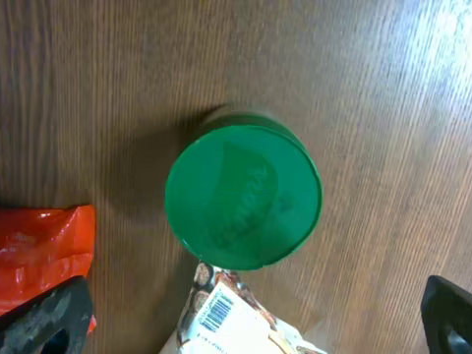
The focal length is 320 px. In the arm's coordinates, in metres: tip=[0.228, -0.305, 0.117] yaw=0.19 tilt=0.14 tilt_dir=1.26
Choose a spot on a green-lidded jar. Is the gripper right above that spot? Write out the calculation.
Green-lidded jar: at (244, 195)
Spot straight below the gripper: (253, 226)
Offset right in the picture ≈ -0.003 m
Offset up in the picture ≈ 0.015 m
Picture right, in the arm's axes = (cos(yaw), sin(yaw)) = (cos(0.19), sin(0.19)) = (0.982, 0.189)
Picture up, in the arm's axes = (-sin(yaw), cos(yaw)) = (-0.189, 0.982)
Move = offset right · picture right + offset up · picture up = -0.003 · (0.982, 0.189) + 0.015 · (-0.189, 0.982) = (-0.006, 0.014) m
Target = tip + move = (0.228, -0.305) + (-0.006, 0.014) = (0.222, -0.291) m
Length of the move = √((-0.006)² + 0.014²) = 0.015 m
Lined up (within 0.02 m)? 0.015 < 0.02, so yes
